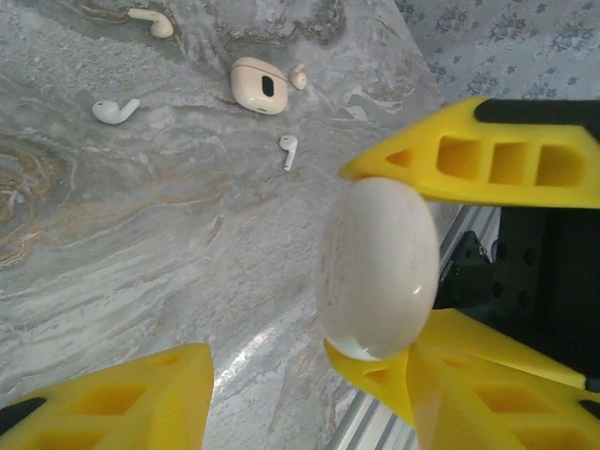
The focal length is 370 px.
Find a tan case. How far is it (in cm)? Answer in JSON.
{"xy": [258, 84], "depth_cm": 30.6}
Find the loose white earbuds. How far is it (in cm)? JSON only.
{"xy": [114, 111], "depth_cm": 24.3}
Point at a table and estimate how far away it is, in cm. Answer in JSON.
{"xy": [141, 244], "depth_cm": 24.2}
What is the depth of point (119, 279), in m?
0.229
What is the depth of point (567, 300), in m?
0.101
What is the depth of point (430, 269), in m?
0.081
